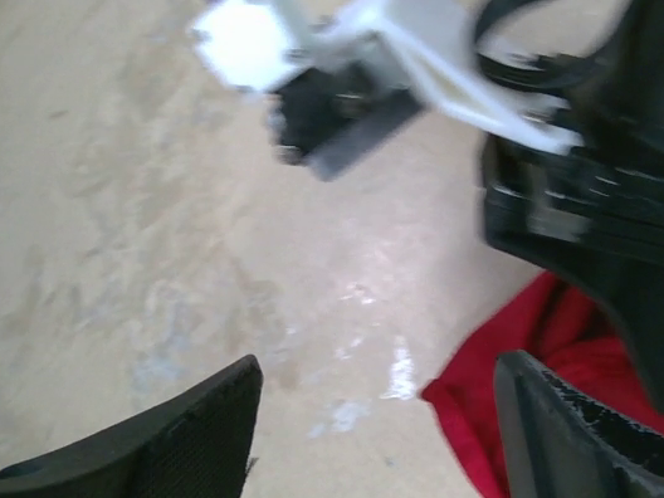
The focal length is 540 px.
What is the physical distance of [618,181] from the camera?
0.341ft

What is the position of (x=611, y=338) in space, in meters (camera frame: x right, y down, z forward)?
(0.104, 0.033, 0.187)

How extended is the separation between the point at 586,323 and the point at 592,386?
0.024 meters

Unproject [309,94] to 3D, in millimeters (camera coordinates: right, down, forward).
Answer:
(-4, -34, 123)

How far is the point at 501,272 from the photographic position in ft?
0.738

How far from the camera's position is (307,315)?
27.3 cm

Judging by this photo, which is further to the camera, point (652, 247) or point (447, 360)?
point (447, 360)

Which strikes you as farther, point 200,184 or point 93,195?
point 93,195

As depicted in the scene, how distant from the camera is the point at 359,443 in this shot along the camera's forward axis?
10.19 inches

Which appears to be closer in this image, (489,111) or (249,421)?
(489,111)

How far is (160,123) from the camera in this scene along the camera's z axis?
0.320m

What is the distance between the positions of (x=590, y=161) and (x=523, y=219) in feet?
0.080

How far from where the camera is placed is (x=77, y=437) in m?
0.354

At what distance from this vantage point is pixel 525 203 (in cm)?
12.2

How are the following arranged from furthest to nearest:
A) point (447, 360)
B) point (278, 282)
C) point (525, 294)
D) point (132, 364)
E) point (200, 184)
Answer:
1. point (132, 364)
2. point (200, 184)
3. point (278, 282)
4. point (447, 360)
5. point (525, 294)

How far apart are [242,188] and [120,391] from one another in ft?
0.480

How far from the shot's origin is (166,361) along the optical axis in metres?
0.318

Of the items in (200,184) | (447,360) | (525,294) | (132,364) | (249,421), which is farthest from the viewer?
(132,364)

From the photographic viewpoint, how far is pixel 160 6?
319 mm

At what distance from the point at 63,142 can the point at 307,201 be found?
0.177m

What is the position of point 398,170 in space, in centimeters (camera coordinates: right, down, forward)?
(3.1, -3.6, 24.9)

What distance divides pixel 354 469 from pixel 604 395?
12.7cm

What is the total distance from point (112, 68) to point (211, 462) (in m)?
0.285
